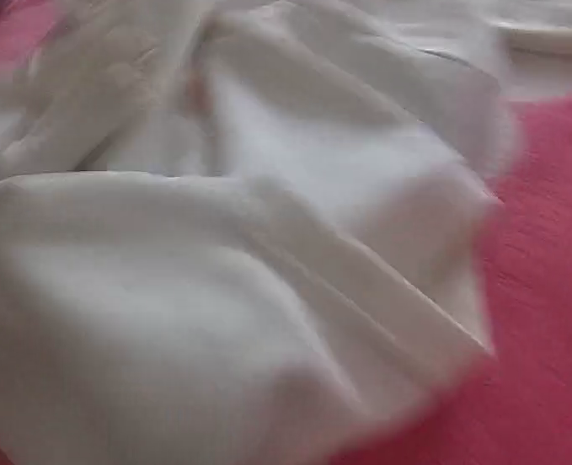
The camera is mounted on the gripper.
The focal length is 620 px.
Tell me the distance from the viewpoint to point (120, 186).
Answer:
16.1 centimeters.
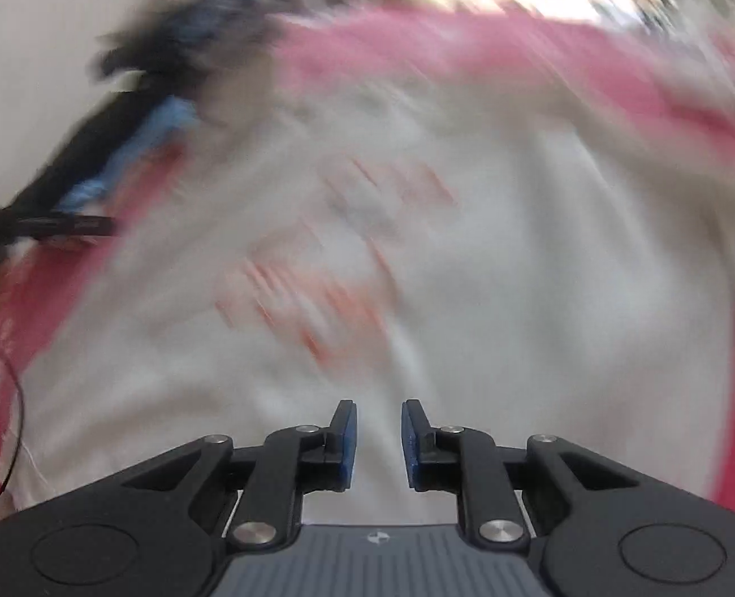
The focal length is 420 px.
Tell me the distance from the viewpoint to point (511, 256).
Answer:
27.1 centimeters.
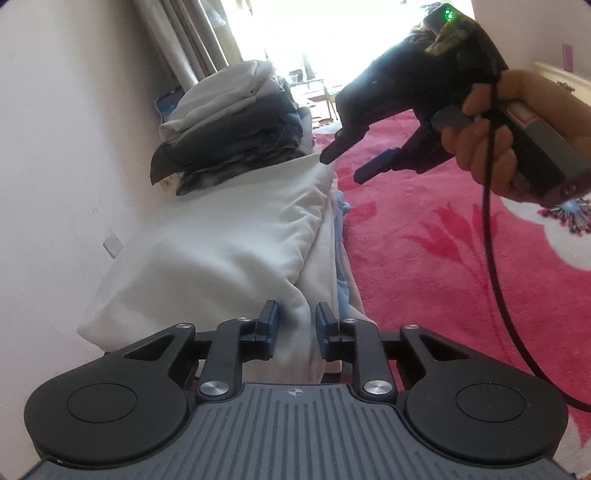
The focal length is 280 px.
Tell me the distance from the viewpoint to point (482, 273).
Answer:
23.0 centimeters.
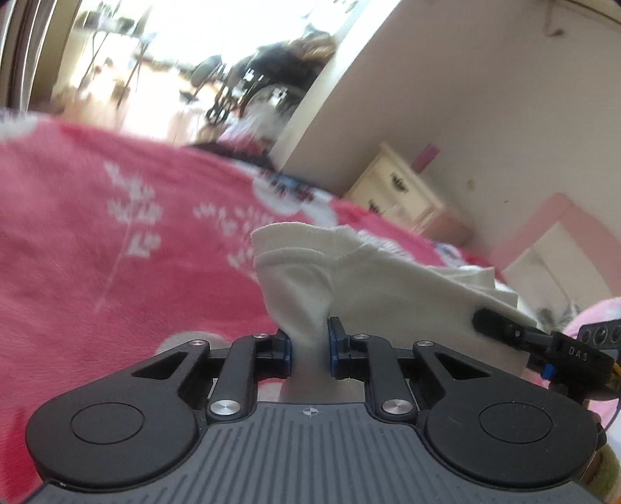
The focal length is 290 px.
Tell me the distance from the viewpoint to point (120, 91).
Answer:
139.8 centimeters.
